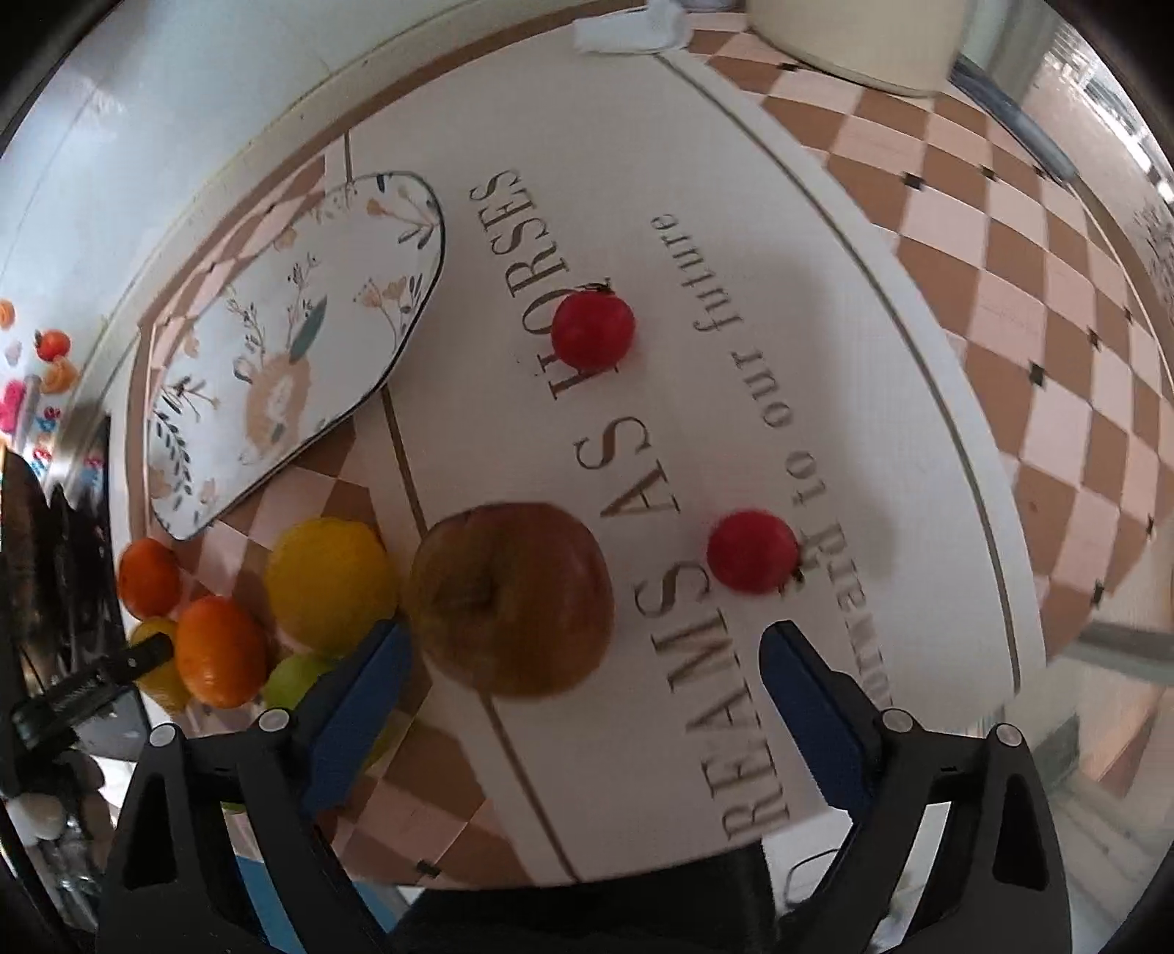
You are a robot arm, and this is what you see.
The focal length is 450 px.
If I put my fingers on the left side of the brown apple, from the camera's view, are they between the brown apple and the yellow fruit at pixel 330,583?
yes
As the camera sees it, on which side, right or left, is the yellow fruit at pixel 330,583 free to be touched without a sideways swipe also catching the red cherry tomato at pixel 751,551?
left
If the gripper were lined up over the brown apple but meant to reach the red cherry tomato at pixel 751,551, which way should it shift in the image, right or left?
right
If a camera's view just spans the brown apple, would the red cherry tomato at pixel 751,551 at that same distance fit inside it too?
yes
